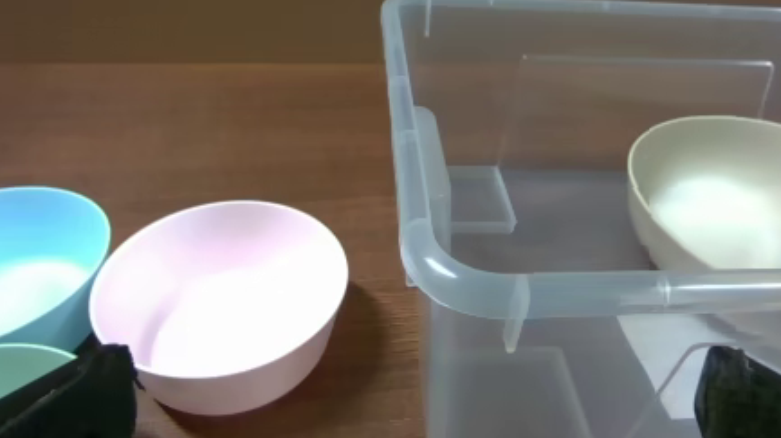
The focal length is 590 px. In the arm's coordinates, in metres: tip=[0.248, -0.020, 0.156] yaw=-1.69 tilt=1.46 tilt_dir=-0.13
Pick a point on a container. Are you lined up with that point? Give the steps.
Container: pixel (532, 82)
Going straight down, the gripper lands: below the image
Gap right in the image: about 0.085 m
Gap up in the image: about 0.315 m
Image right, in the arm's axes = (cos(yaw), sin(yaw)) = (cos(-1.69), sin(-1.69)) = (-0.119, -0.993)
Image up, in the arm's axes = (-sin(yaw), cos(yaw)) = (0.993, -0.119)
Move = gap right * image right + gap up * image up = 0.085 * (-0.119, -0.993) + 0.315 * (0.993, -0.119) = (0.303, -0.122) m
Target = tip + move = (0.248, -0.020) + (0.303, -0.122) = (0.551, -0.142) m
Length of the move = sqrt(0.303^2 + (-0.122)^2) = 0.327 m
Lined up (within 0.02 m)? 0.327 >= 0.02, so no
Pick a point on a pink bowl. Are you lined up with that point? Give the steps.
Pink bowl: pixel (220, 285)
Going straight down, the gripper lands: below the image
Gap right in the image: about -0.102 m
Gap up in the image: about 0.180 m
Image right, in the arm's axes = (cos(yaw), sin(yaw)) = (cos(-1.69), sin(-1.69)) = (-0.119, -0.993)
Image up, in the arm's axes = (-sin(yaw), cos(yaw)) = (0.993, -0.119)
Move = gap right * image right + gap up * image up = -0.102 * (-0.119, -0.993) + 0.180 * (0.993, -0.119) = (0.191, 0.080) m
Target = tip + move = (0.248, -0.020) + (0.191, 0.080) = (0.439, 0.060) m
Length of the move = sqrt(0.191^2 + 0.080^2) = 0.207 m
Lined up (within 0.02 m)? 0.207 >= 0.02, so no
